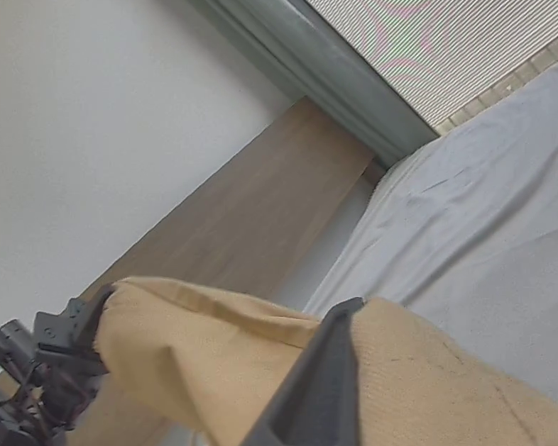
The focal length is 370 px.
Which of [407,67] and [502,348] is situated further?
[407,67]

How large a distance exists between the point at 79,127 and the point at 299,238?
2.679 ft

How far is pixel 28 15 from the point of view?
117.5 centimetres

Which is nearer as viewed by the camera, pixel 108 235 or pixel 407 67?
pixel 108 235

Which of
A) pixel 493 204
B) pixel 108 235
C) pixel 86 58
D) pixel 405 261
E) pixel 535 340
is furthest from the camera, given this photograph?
pixel 86 58

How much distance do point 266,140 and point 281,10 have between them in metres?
0.49

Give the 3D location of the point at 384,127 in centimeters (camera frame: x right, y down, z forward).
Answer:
(39.9, -35.5, 133.8)

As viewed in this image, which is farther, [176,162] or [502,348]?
[176,162]

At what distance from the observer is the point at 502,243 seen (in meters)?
0.55

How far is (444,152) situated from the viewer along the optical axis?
109.5cm

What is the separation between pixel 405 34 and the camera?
1.16 m

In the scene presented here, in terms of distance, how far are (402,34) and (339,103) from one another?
0.36 metres

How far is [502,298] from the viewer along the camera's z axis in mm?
478

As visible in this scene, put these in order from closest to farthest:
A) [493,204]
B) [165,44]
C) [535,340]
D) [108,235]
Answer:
[535,340] → [493,204] → [108,235] → [165,44]

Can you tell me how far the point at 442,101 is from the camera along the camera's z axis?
1250 mm

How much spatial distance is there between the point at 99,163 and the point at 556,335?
1.24m

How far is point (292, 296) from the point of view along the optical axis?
123.7 centimetres

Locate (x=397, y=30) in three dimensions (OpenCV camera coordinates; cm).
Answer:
(42.2, -69.5, 117.2)

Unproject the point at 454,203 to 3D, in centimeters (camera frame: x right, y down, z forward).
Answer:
(40.0, -3.0, 79.4)

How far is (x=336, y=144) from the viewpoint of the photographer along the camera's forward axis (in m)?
1.45

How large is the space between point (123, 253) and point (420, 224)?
841 mm

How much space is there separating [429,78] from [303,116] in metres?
0.52

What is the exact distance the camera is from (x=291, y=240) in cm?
124.6
